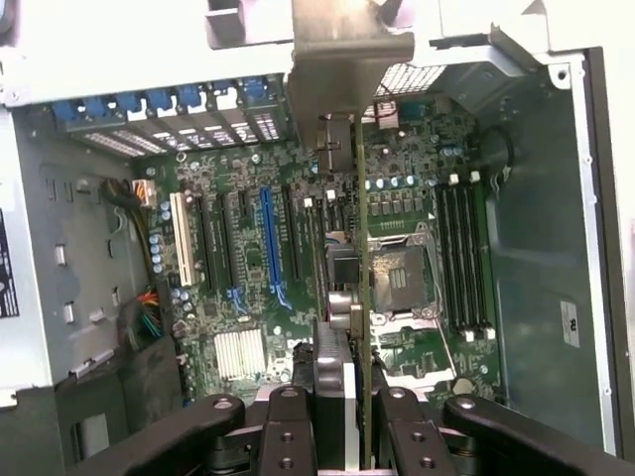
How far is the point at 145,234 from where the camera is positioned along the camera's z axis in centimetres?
36.7

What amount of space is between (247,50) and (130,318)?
219 mm

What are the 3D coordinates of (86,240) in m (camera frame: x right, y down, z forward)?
(-0.168, -0.001, 0.283)

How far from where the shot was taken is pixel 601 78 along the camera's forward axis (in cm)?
22.1

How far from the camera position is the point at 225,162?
369 mm

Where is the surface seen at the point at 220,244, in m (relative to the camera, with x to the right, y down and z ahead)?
(-0.091, 0.002, 0.370)

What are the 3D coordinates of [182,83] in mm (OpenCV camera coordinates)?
(-76, -89, 218)

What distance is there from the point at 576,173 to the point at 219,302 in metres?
0.302

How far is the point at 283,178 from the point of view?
37.0 centimetres

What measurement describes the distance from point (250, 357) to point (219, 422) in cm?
28.8

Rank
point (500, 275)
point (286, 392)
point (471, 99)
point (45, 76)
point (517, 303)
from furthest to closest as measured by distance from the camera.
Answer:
point (500, 275)
point (517, 303)
point (471, 99)
point (45, 76)
point (286, 392)

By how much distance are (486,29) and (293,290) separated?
0.256 meters

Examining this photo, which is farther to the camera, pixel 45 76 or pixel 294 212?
pixel 294 212

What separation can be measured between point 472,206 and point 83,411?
34.9cm

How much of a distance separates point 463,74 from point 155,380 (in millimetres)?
328

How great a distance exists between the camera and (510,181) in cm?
32.6

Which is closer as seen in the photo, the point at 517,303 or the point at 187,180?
the point at 517,303

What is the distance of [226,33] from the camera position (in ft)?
1.212

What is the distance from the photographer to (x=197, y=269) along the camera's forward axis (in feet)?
1.214

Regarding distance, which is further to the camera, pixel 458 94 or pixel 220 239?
pixel 220 239

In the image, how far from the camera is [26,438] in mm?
226

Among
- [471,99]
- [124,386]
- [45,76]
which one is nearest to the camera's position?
[45,76]

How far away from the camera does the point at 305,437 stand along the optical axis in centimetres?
8.3
